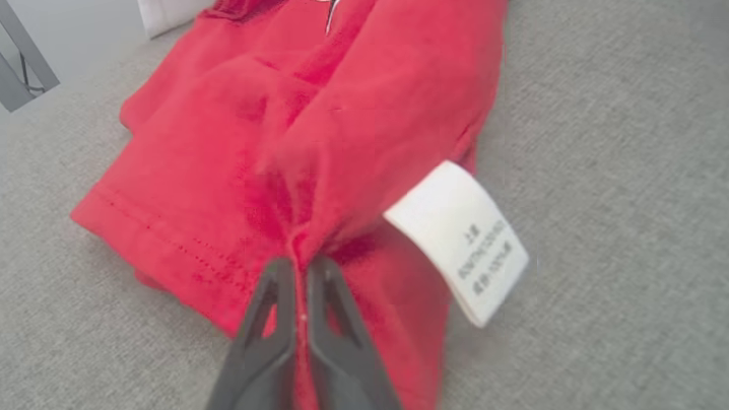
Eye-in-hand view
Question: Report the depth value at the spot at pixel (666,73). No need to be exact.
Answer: The depth is 0.20 m.

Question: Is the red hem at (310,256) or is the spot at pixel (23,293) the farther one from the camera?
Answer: The spot at pixel (23,293) is further away.

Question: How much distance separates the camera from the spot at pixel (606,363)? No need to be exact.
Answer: Somewhere near 0.14 m.

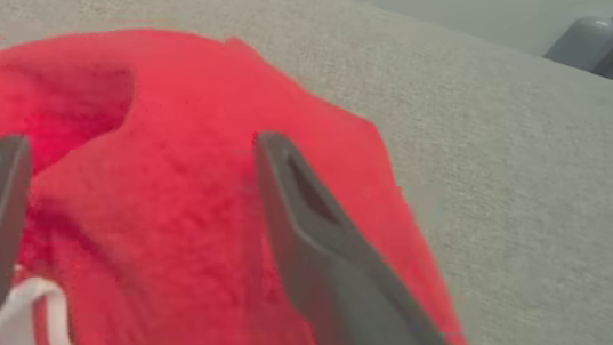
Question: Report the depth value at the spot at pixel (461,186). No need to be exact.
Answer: The depth is 0.30 m.

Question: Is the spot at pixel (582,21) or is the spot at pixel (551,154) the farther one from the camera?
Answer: The spot at pixel (582,21) is further away.

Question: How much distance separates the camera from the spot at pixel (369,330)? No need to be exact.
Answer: Somewhere near 0.07 m.

